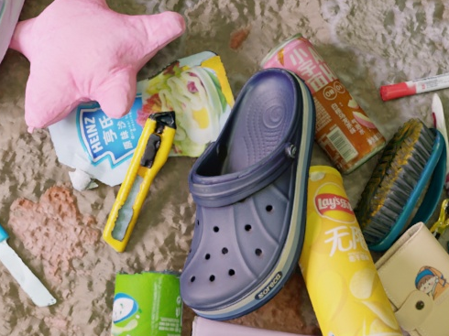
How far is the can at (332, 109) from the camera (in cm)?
86.6
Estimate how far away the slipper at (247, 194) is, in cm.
78.4
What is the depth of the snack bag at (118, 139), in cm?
86.1
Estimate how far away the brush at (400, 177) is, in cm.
85.9
